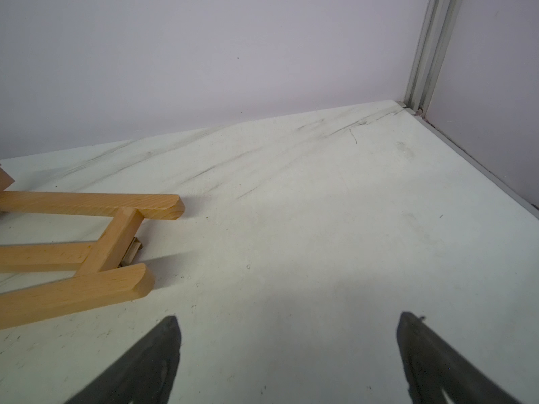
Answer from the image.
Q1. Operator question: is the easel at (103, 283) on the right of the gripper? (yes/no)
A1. no

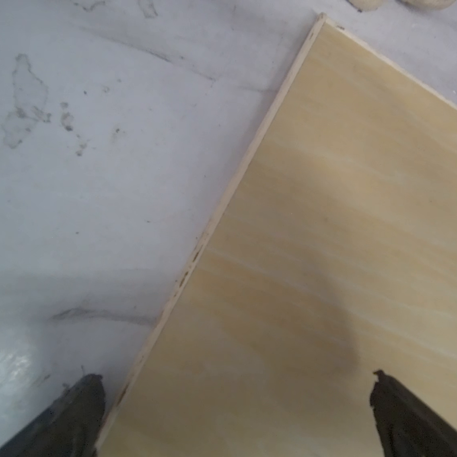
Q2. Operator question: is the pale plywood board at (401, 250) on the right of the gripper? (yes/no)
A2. yes

